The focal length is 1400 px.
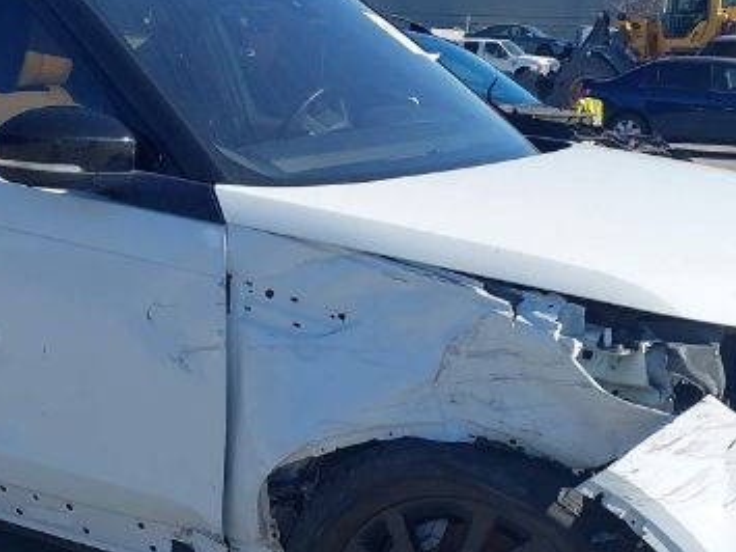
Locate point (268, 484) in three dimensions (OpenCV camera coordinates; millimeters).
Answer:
(-250, 523, 3479)

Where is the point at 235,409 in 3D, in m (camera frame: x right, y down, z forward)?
(-0.33, 0.33, 3.45)

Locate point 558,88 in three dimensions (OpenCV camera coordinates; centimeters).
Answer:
(317, -313, 2396)

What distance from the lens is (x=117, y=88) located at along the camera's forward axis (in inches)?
146

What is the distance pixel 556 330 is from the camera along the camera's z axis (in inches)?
122

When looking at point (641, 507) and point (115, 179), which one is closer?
point (641, 507)

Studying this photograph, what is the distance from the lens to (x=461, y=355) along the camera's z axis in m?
3.19

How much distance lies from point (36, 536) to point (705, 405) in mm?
2000

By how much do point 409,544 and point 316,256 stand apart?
0.72 meters

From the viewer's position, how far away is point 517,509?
3.12 meters

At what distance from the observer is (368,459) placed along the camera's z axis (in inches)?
130

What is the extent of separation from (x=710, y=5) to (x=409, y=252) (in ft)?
98.4

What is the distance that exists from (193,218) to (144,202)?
16 centimetres

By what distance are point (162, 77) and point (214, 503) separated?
114cm

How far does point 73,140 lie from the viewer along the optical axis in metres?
3.46

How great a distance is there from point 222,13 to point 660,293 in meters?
1.77

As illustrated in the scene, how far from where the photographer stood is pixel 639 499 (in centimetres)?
296

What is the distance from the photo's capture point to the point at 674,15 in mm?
32531

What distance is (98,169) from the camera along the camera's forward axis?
138 inches
